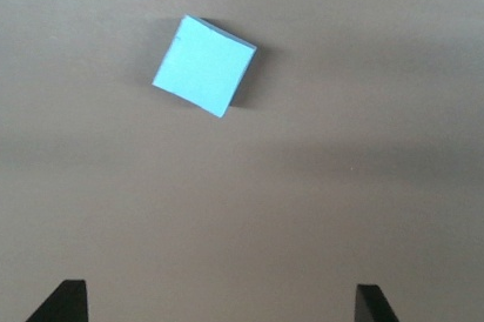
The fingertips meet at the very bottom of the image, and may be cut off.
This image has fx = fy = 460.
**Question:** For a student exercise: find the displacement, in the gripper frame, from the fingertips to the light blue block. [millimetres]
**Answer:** left by 23, then up by 104, then forward by 191

